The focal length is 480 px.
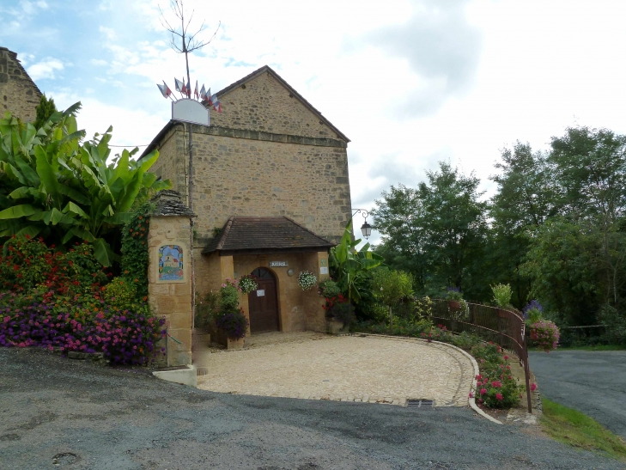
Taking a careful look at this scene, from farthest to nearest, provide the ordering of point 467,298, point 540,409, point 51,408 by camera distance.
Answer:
1. point 467,298
2. point 540,409
3. point 51,408

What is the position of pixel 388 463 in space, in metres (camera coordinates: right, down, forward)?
(0.68, 2.05, 4.27)

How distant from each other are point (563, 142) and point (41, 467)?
92.4ft

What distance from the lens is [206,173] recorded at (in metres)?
13.9

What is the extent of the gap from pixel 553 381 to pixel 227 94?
11779 millimetres

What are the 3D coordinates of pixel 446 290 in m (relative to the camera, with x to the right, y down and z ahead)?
(7.11, 2.98, 25.37)

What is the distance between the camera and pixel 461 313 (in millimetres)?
13301

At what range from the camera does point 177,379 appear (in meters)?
7.31

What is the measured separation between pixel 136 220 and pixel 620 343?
1731 cm

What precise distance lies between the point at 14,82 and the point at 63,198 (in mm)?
6177

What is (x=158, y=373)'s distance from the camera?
23.7 feet

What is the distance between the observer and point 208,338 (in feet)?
40.8

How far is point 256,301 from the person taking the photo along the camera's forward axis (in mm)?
14205

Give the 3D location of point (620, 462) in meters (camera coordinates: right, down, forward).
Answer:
(3.40, 2.52, 5.25)

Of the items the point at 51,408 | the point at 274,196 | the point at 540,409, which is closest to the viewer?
the point at 51,408

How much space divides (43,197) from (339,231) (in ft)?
30.9

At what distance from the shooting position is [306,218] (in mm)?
15539

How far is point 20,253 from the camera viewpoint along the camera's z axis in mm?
8489

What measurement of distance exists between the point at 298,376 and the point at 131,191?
477cm

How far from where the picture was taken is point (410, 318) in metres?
14.1

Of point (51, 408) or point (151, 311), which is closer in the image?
point (51, 408)

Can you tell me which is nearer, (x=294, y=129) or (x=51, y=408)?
(x=51, y=408)

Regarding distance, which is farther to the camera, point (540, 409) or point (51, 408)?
point (540, 409)
